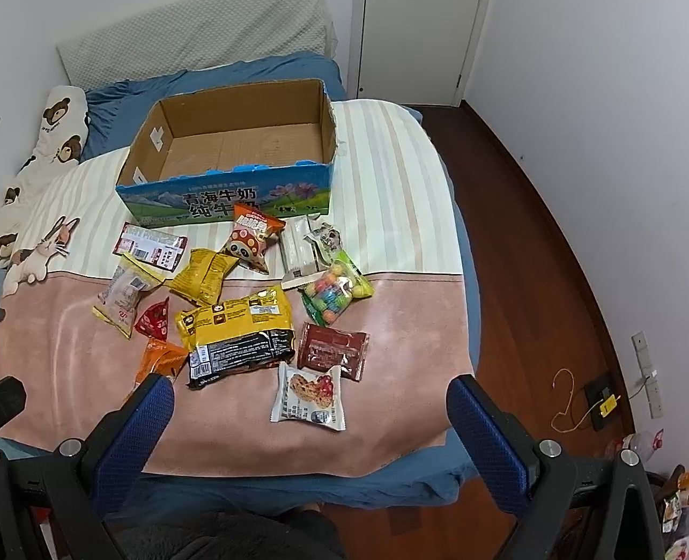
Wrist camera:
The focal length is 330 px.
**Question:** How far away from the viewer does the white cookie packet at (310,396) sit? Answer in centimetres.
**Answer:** 37.9 cm

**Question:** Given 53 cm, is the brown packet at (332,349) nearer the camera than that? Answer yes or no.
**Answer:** Yes

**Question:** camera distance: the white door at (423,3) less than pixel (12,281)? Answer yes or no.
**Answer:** No

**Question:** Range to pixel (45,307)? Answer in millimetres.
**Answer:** 392 mm

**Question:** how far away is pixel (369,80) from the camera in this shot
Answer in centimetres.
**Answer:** 180.0 cm

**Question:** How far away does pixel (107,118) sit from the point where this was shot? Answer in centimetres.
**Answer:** 114.4 cm

